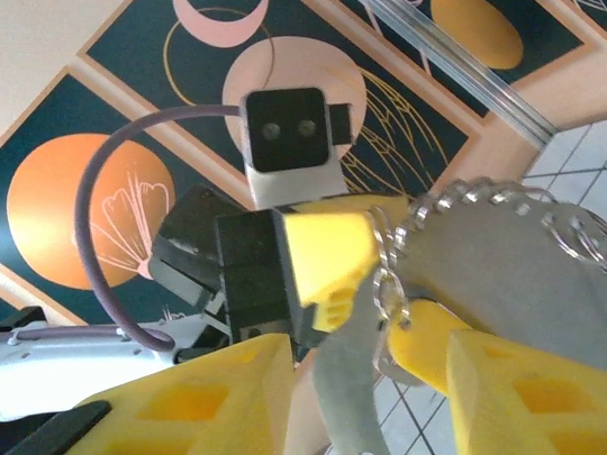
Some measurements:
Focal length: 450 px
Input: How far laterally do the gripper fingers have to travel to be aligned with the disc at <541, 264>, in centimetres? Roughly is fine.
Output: right by 6 centimetres
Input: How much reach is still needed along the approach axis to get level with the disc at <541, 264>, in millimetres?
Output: approximately 48 millimetres
